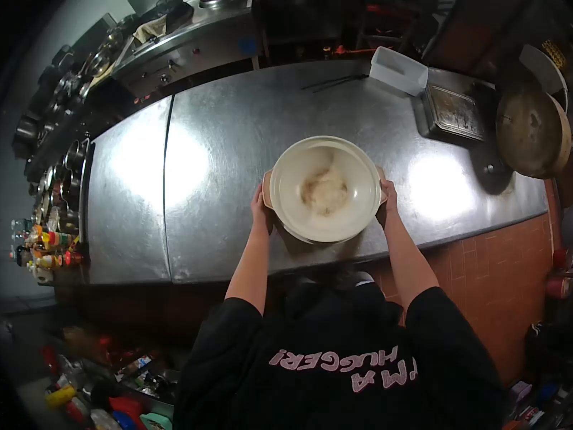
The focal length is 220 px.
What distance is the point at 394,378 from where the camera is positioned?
19.5cm

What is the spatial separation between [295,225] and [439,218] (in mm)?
474

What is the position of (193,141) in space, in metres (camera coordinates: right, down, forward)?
(-0.344, -0.269, 0.722)

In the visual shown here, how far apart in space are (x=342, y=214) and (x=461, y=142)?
1.983ft

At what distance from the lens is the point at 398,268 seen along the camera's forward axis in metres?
0.42

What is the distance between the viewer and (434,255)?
4.761 ft

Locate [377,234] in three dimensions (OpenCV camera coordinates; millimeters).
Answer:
(274, 58, 622)

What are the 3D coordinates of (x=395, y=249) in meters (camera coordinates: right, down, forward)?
(0.247, 0.077, 0.451)

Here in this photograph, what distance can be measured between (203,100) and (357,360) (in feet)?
3.05

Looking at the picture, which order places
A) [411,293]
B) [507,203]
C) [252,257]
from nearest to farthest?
[411,293], [252,257], [507,203]

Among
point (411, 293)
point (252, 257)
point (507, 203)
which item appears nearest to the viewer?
point (411, 293)

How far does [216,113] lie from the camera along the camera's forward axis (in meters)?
0.73

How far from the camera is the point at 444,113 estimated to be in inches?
23.43

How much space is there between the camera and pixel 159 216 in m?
0.70

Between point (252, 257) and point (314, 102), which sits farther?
point (314, 102)

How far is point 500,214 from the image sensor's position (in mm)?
576

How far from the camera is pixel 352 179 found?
569mm

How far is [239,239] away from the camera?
644 millimetres

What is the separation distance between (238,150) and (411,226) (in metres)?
0.62

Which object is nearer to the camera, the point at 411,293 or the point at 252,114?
the point at 411,293

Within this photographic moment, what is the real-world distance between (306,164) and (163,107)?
0.71m

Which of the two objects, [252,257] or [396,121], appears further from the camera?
[396,121]

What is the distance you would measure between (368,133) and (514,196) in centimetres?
74.8
